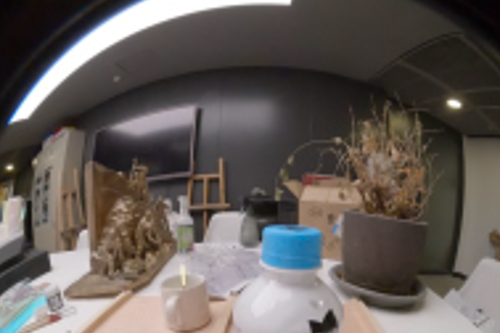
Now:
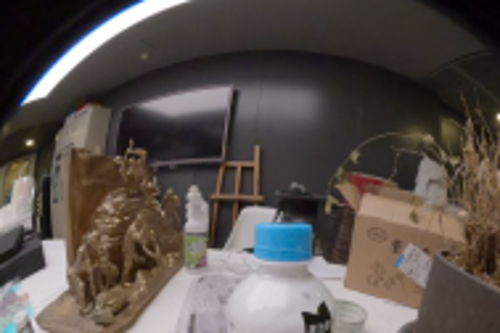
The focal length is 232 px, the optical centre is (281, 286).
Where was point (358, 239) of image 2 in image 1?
[302, 217]
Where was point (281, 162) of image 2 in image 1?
[243, 171]
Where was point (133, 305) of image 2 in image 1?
[148, 271]
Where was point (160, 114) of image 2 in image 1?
[131, 135]
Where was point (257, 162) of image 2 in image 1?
[222, 173]
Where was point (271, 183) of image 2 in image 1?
[235, 191]
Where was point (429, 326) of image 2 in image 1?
[346, 252]
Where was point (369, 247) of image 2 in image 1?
[311, 222]
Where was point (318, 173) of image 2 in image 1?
[277, 177]
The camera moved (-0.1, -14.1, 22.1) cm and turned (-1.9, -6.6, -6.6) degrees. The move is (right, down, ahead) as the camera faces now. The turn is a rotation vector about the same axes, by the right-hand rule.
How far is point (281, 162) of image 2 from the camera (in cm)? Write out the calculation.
Same point in image 1: (243, 171)
Lens distortion: too large to triangulate
Depth by eye ~ 200.5 cm
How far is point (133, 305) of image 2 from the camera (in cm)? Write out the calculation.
Same point in image 1: (148, 271)
Lens distortion: too large to triangulate
Depth by eye ~ 38.7 cm
